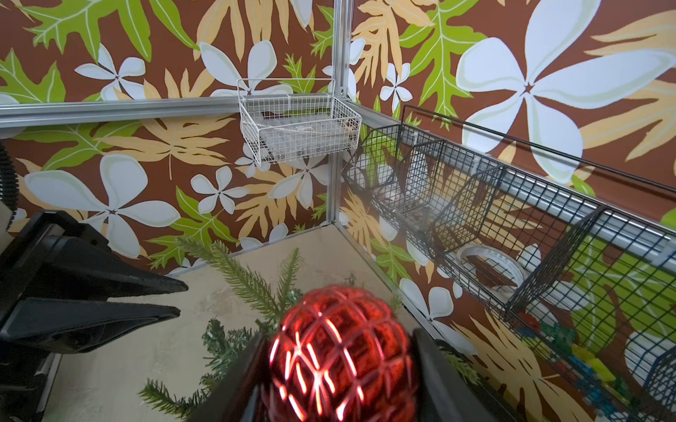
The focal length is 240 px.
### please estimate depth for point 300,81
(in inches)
25.0 in

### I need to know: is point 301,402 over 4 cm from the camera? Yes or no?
yes

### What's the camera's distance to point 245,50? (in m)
0.539 m

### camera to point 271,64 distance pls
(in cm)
58.0 cm

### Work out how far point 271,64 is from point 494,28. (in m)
0.463 m

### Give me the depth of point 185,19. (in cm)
46.3 cm

